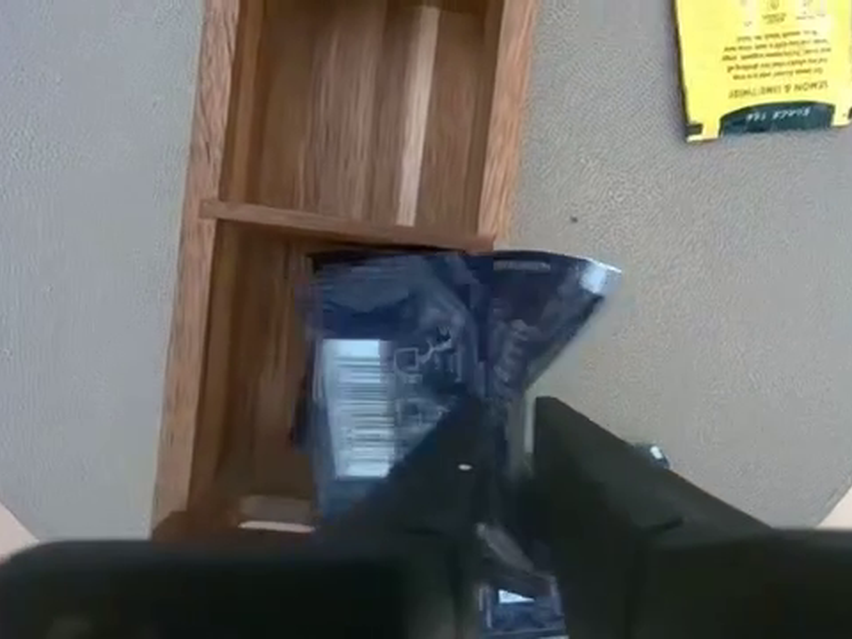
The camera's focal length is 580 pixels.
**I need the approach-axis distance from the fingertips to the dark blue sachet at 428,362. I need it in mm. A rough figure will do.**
13

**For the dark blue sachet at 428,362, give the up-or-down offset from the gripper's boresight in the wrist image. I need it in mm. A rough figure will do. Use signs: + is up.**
+6

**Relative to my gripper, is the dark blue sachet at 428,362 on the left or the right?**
left

